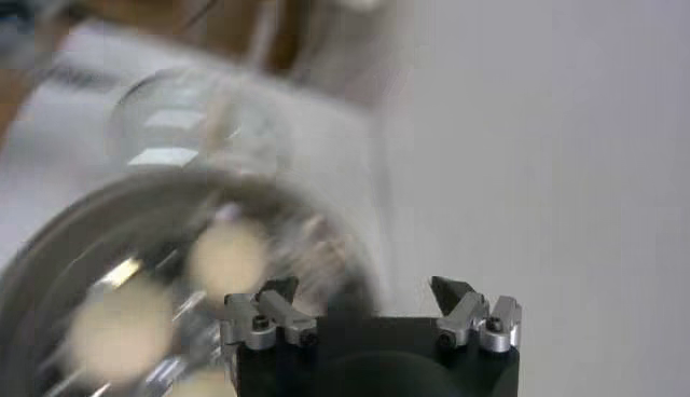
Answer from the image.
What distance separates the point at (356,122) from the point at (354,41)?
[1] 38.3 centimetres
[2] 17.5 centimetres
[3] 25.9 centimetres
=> [1] 38.3 centimetres
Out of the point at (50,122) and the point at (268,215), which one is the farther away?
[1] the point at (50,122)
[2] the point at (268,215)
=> [1] the point at (50,122)
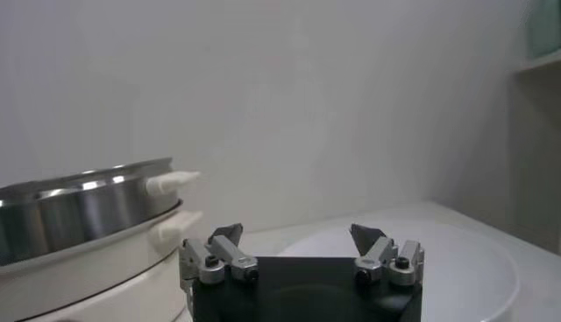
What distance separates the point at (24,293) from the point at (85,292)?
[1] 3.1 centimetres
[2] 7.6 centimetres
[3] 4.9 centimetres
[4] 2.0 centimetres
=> [3] 4.9 centimetres
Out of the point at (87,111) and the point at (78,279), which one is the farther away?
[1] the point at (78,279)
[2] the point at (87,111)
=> [2] the point at (87,111)
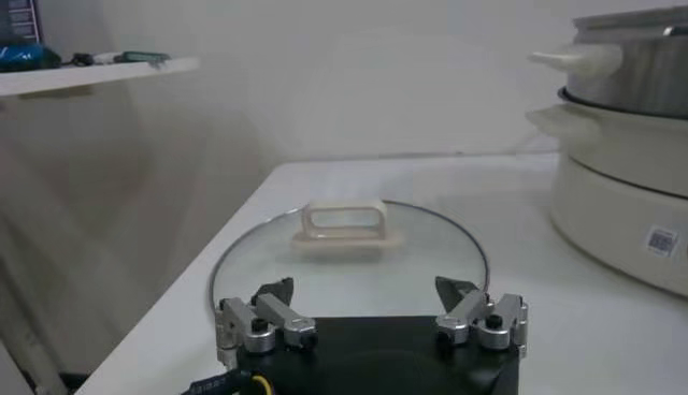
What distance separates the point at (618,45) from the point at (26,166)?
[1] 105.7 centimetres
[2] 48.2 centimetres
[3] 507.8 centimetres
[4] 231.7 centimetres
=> [1] 105.7 centimetres
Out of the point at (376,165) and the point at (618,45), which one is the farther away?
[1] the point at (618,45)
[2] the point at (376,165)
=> [2] the point at (376,165)
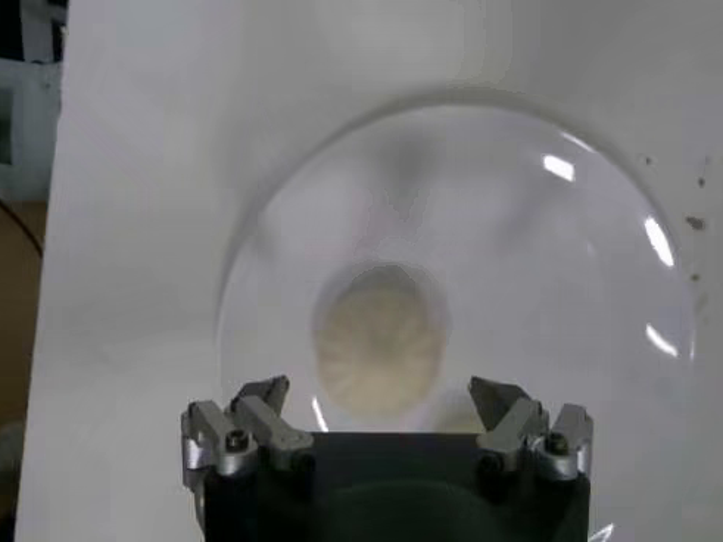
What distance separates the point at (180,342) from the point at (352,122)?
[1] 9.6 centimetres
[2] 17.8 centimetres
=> [2] 17.8 centimetres
